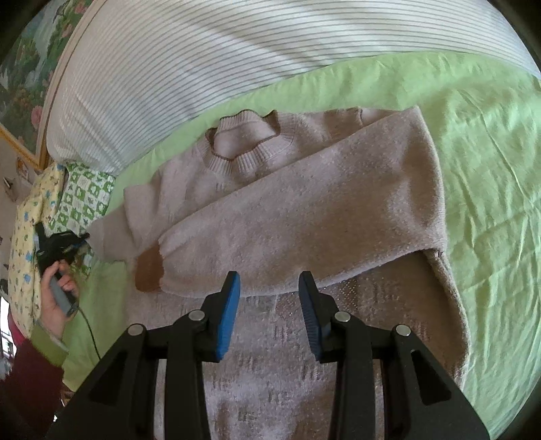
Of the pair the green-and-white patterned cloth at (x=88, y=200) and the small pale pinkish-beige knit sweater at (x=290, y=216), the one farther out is the green-and-white patterned cloth.
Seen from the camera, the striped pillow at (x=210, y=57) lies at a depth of 24 cm.
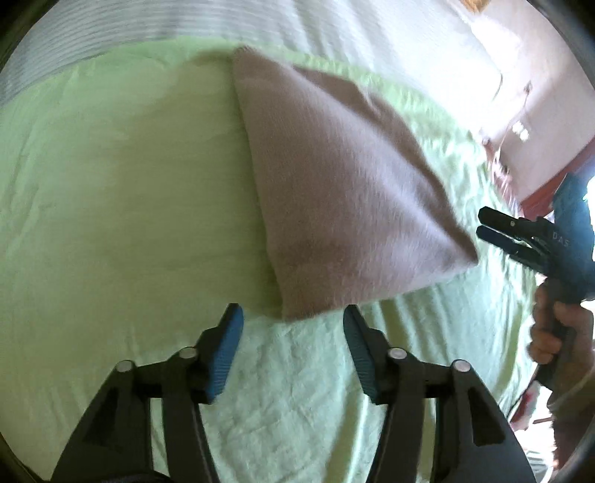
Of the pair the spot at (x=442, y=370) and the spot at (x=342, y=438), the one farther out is the spot at (x=342, y=438).
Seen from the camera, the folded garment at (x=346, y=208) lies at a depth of 15 cm.
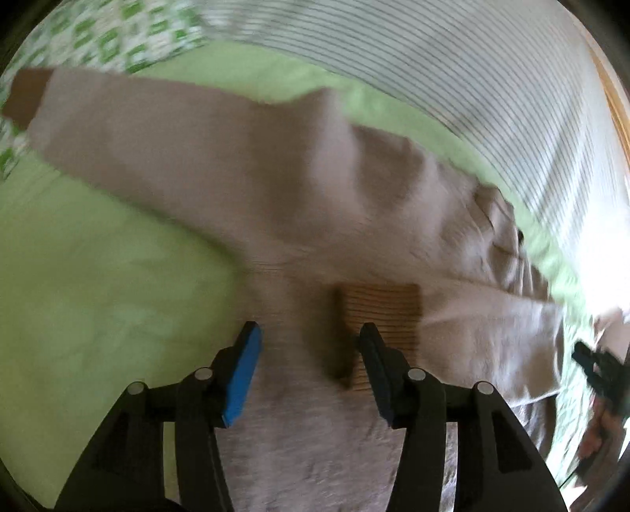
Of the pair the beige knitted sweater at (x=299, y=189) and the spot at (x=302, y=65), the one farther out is the spot at (x=302, y=65).
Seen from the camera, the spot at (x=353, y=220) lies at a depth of 18 cm.
